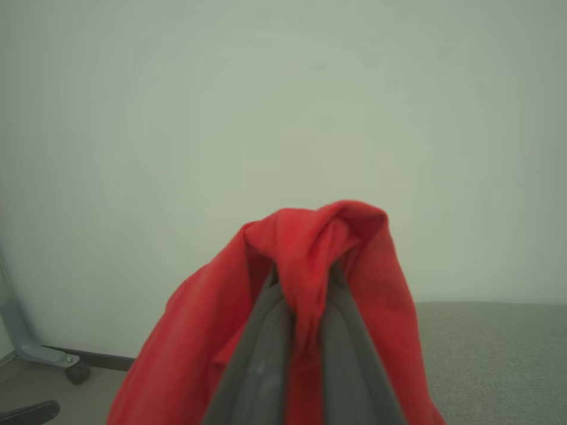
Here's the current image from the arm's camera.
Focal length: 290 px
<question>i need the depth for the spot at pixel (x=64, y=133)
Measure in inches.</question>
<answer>27.4</answer>
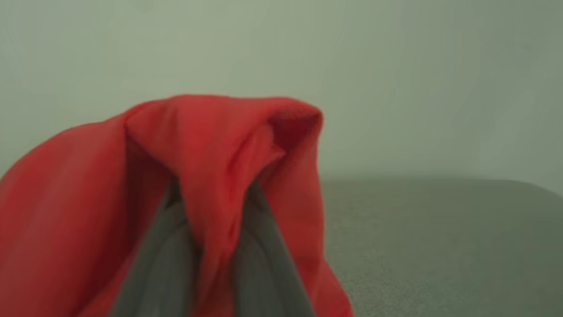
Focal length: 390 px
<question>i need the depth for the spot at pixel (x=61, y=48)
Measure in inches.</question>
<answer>12.1</answer>
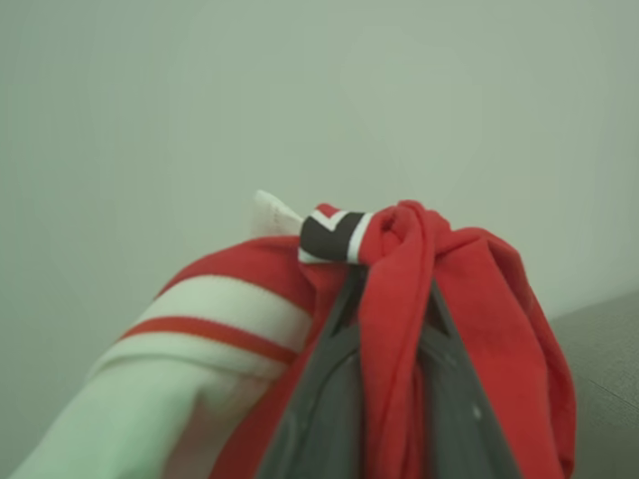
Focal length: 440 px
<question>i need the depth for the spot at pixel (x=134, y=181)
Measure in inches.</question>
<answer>19.4</answer>
